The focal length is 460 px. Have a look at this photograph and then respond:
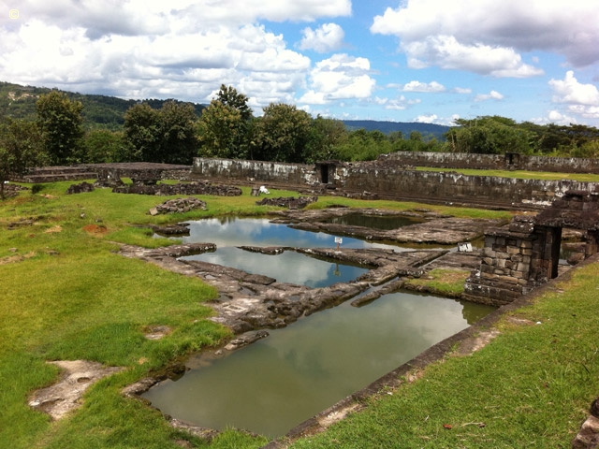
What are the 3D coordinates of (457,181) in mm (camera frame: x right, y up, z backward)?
(7881, 2175, -22844)

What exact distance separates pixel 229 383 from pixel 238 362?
64cm

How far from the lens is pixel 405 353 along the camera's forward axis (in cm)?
770

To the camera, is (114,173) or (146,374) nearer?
(146,374)

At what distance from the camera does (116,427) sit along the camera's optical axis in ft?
17.1

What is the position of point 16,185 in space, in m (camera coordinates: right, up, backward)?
(-15.53, 2.13, -25.08)

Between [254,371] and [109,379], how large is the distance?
2.02 meters

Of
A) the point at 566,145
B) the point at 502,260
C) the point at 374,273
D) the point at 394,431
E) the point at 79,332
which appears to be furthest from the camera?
the point at 566,145

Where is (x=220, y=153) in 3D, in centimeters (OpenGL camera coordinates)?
(-652, 583, -3769)

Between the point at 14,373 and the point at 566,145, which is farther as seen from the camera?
the point at 566,145

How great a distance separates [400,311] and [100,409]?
604 centimetres

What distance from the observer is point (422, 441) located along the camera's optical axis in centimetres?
394

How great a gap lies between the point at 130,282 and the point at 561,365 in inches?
335

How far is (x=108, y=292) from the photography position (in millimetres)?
9695

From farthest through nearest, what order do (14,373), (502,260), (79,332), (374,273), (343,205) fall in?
(343,205) > (374,273) > (502,260) > (79,332) > (14,373)

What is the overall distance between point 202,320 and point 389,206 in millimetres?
15457

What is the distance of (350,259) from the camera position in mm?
13148

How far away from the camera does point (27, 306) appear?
869cm

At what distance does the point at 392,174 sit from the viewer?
24922 millimetres

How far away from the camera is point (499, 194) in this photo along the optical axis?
21.7 meters

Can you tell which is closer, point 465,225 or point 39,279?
point 39,279

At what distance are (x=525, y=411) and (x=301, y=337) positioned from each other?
4422mm

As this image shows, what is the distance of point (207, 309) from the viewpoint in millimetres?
8914
